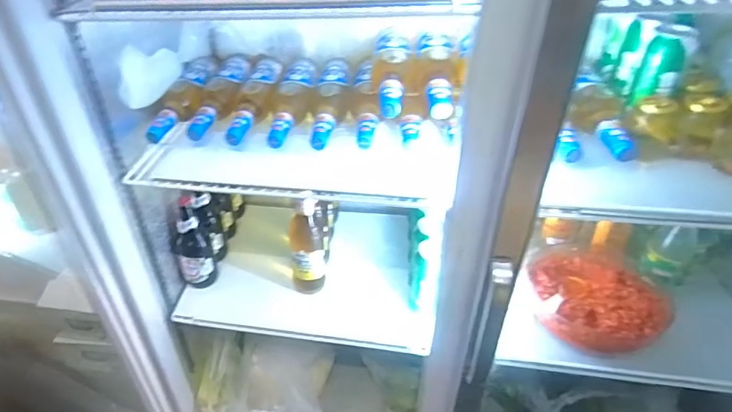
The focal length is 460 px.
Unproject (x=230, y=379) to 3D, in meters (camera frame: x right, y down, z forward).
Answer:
(-0.338, 0.424, 1.105)

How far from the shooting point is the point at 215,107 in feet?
2.62

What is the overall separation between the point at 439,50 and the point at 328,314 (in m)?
0.56

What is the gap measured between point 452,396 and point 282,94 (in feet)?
1.95

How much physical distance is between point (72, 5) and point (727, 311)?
4.164 feet

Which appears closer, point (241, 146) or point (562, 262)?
point (241, 146)

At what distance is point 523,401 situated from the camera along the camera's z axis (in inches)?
43.96

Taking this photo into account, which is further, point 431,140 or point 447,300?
point 431,140

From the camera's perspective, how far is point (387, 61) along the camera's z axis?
75.3 cm

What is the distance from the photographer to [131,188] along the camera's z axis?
2.413ft

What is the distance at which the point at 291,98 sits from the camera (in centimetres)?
80.8

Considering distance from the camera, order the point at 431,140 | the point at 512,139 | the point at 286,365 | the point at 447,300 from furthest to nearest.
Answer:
1. the point at 286,365
2. the point at 431,140
3. the point at 447,300
4. the point at 512,139

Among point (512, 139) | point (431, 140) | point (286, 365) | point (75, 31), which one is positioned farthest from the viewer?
point (286, 365)

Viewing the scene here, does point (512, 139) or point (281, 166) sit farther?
point (281, 166)

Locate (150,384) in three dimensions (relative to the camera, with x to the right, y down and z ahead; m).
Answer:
(-0.436, 0.357, 0.881)

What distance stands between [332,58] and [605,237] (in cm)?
64.2

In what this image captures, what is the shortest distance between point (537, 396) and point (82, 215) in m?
1.01

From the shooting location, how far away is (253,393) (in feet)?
3.60

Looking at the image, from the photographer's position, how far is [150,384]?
0.88 metres

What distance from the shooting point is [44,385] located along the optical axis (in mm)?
1341

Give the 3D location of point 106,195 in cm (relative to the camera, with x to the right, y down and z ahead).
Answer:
(-42.0, -1.8, 68.3)

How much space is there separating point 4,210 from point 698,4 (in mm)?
1393

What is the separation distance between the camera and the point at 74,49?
0.57 meters
